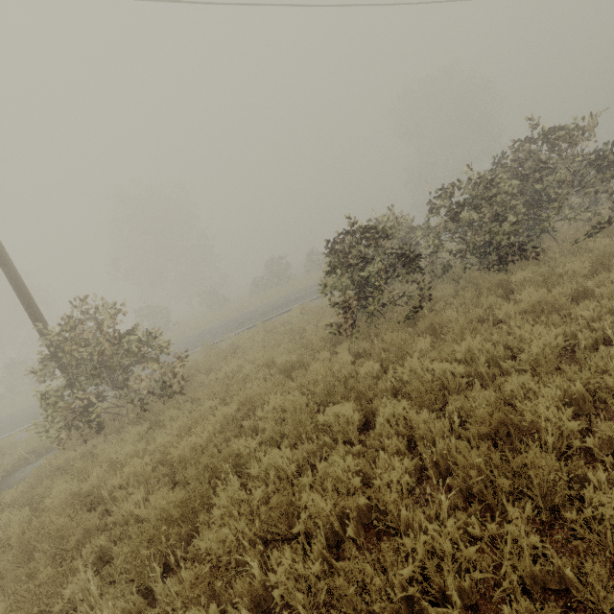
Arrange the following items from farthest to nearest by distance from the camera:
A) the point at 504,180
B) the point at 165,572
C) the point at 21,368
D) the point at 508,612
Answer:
1. the point at 21,368
2. the point at 504,180
3. the point at 165,572
4. the point at 508,612

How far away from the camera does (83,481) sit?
19.2ft

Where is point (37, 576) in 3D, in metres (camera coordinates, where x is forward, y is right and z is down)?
(3.73, -3.27, 3.27)

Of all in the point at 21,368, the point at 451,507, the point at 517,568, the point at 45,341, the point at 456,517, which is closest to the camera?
the point at 517,568

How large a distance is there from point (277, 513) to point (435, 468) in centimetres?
180

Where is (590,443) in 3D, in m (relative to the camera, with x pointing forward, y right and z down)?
(2.98, 2.75, 1.33)

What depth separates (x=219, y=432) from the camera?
635 cm

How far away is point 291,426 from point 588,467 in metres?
3.49

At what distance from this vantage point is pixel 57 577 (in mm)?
3516

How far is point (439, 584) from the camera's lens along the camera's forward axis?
2324mm

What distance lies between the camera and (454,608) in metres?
2.17

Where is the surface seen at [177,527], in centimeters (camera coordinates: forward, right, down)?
(380, -161, 273)

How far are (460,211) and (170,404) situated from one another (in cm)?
892

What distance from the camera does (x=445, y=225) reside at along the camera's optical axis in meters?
9.25

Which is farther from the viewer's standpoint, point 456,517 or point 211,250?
point 211,250

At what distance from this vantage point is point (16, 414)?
50.0ft

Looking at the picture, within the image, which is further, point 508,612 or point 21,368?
point 21,368

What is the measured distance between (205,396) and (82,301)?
4162 mm

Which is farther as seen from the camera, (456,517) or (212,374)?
(212,374)

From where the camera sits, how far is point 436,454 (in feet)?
11.2

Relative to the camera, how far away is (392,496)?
2.96 m
